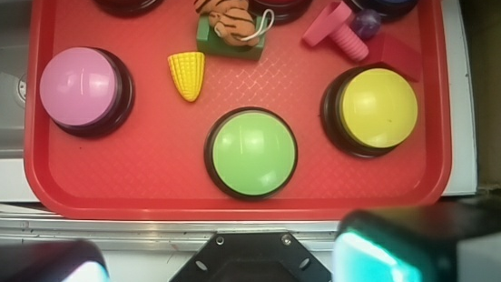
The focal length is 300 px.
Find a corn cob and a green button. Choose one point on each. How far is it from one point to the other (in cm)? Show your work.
Corn cob: pixel (188, 75), depth ≈ 26.5 cm
Green button: pixel (252, 152), depth ≈ 25.4 cm
Gap in the image plane ≈ 8.8 cm
Depth gap = 26.5 − 25.4 = 1.1 cm
Distance = √(gap in the image plane² + depth gap²) = √(8.8² + 1.1²) = 8.9 cm
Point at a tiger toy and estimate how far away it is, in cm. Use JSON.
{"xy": [230, 14], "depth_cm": 24.4}
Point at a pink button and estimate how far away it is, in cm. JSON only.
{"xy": [80, 86], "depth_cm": 25.2}
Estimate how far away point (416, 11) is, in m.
0.29
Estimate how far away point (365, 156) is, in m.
0.28
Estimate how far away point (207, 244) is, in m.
0.27
